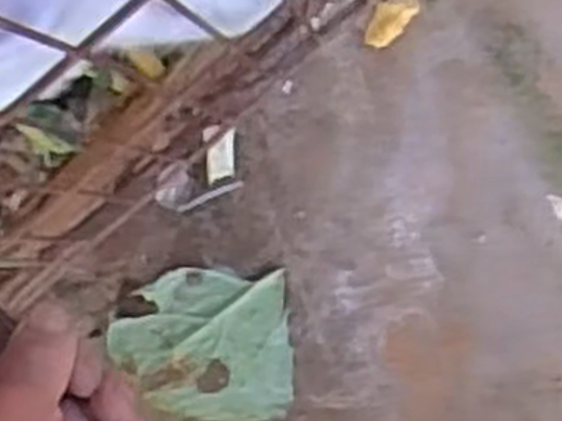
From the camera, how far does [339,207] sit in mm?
682

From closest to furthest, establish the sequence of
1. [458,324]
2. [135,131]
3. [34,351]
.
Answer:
[34,351]
[135,131]
[458,324]

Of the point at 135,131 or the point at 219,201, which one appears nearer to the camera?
the point at 135,131

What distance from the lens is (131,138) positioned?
58.3 cm

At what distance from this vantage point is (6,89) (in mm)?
588

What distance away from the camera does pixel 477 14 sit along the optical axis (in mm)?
656

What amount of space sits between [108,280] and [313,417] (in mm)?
153

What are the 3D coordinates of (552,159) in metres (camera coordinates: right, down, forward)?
(0.162, -0.031, 0.646)

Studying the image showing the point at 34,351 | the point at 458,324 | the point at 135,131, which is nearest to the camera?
the point at 34,351

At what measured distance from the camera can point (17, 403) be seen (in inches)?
14.37

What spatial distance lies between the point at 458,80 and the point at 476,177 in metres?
0.060

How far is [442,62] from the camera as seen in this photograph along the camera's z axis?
26.08 inches

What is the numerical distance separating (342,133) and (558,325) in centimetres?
17.6

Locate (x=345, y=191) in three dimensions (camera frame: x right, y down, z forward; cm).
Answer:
(3.9, -1.2, 68.1)

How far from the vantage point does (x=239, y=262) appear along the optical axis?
0.693 metres

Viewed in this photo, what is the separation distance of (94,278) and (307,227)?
5.39 inches

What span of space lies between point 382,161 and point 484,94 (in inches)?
2.91

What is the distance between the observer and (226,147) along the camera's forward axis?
687mm

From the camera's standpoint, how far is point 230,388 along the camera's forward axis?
2.297 feet

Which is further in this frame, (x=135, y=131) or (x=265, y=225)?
(x=265, y=225)

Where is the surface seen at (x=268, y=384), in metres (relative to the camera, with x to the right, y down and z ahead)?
(-0.007, 0.108, 0.692)

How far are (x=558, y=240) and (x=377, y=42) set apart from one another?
0.526 ft
